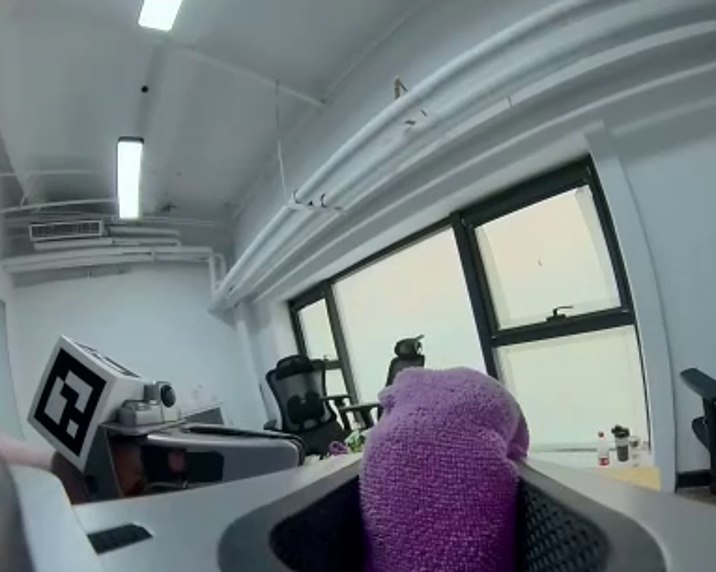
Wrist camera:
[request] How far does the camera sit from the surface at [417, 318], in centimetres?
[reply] 218.5 centimetres
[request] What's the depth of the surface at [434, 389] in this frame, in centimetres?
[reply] 9.1 centimetres
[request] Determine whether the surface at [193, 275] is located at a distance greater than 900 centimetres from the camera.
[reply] No
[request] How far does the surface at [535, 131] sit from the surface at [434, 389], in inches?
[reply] 63.2 inches
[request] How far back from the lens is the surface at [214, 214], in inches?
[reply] 159.8 inches
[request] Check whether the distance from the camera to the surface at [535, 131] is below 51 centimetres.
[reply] No
